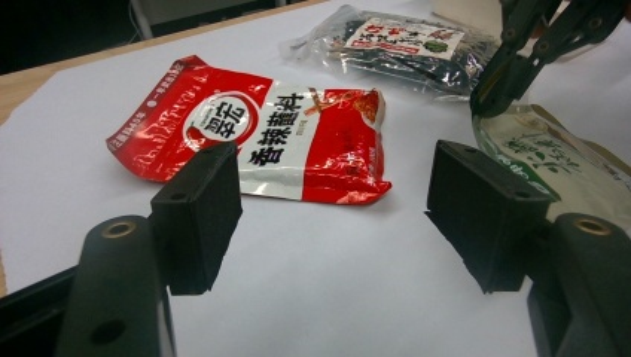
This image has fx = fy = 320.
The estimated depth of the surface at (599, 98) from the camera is 334 millimetres.
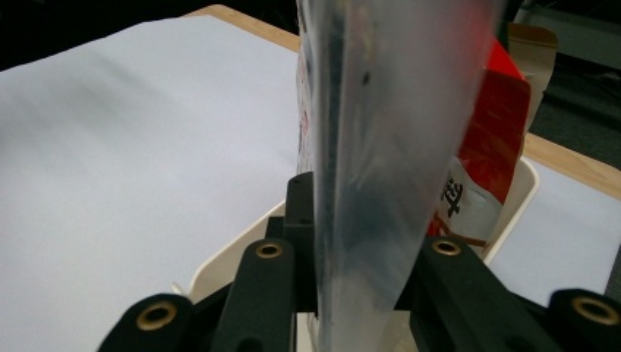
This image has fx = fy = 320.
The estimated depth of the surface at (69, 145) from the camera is 388 millimetres.
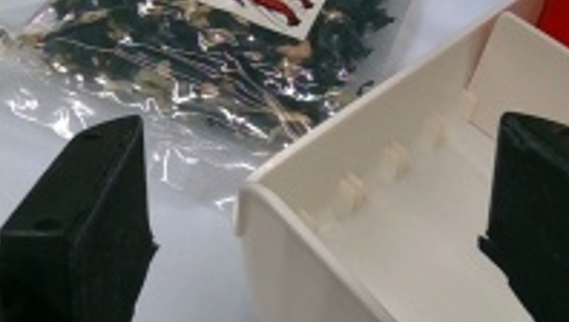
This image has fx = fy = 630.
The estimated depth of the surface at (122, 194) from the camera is 83 millimetres.
